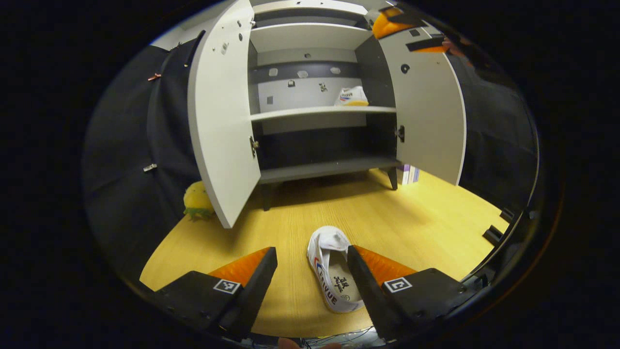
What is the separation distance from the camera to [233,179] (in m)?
0.26

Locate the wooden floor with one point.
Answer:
(426,213)

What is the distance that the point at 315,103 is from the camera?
63.3 cm

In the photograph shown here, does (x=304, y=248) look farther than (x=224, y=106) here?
Yes

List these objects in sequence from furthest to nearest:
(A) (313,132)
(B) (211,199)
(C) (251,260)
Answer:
(A) (313,132) → (B) (211,199) → (C) (251,260)

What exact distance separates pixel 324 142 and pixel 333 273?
616mm

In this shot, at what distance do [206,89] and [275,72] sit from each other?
0.55 metres

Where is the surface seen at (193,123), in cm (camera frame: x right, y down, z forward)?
(-14.3, -7.3, 14.0)

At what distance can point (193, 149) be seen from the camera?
6.02 inches

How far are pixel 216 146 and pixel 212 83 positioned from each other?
120mm

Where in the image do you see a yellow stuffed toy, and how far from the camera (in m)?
(196, 203), 0.432 m

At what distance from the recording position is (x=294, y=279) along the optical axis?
237 millimetres

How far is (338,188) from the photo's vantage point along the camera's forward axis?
0.59 meters

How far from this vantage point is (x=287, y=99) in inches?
24.00

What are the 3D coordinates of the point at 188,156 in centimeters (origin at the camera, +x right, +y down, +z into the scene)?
(-72.6, -13.2, 70.6)

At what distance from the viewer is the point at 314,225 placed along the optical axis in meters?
0.40

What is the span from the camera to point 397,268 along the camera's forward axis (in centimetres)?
8.5

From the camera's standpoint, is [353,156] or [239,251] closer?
[239,251]

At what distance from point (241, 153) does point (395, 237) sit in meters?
0.42
